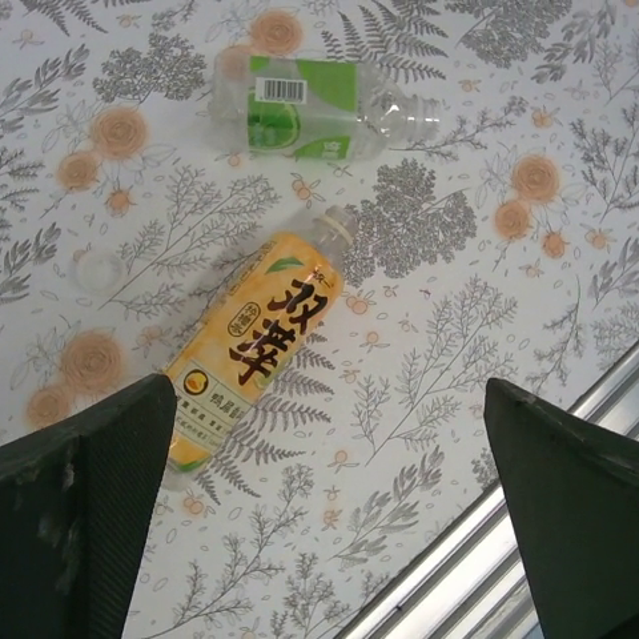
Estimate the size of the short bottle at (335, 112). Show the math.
Physical size ≈ 17.9 cm
Edges: (213, 96), (439, 126)
Size in the image = sqrt((439 - 213)^2 + (126 - 96)^2) = 228 px
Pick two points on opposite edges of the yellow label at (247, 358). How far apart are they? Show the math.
Physical size ≈ 5.5 cm
Edges: (204, 323), (272, 378)
Size in the image = sqrt((272 - 204)^2 + (378 - 323)^2) = 87 px
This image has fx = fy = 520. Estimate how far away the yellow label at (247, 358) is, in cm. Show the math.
Depth = focal length * physical size / size in the image = 520 * 5.5 / 87 = 32.9 cm
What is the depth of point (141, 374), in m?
0.368
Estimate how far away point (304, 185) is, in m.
0.398
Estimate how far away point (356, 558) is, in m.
0.365
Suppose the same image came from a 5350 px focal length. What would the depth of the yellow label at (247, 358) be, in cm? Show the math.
Depth = focal length * physical size / size in the image = 5350 * 5.5 / 87 = 338.2 cm
